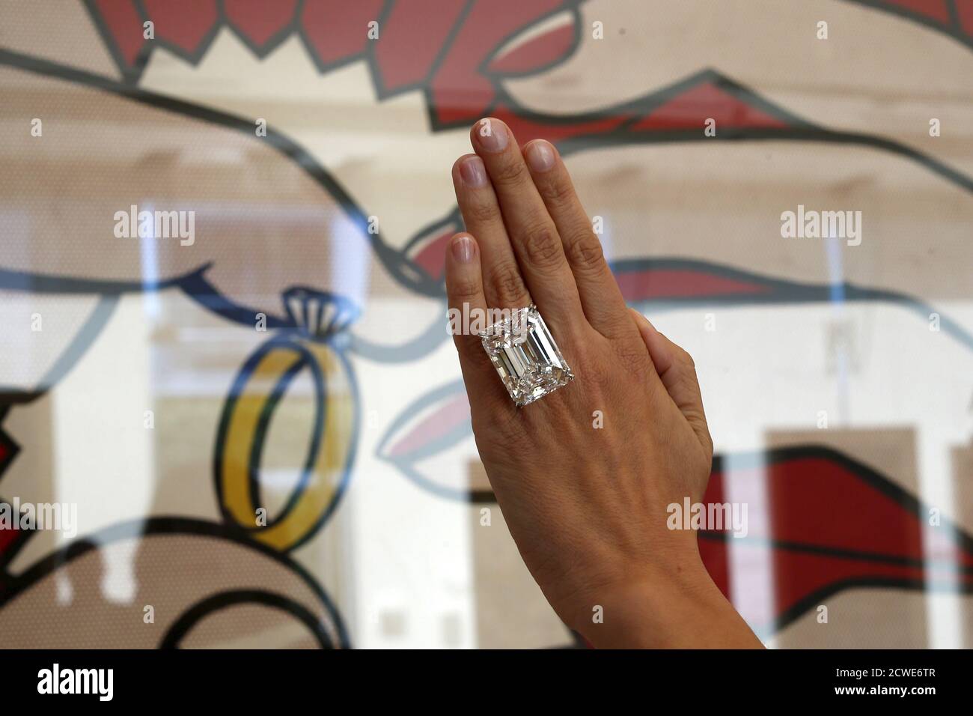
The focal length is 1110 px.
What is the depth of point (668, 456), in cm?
40.1
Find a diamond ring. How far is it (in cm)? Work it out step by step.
Pixel: (525, 356)
Edges: (504, 311), (546, 394)
Size in the image = √((546 − 504)² + (394 − 311)²) = 93 px
Real size ≈ 3.1 cm
Depth = focal length × real size / size in the image = 1110 × 3.1 / 93 = 37.0 cm
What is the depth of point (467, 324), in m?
0.372
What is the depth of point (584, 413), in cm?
39.0
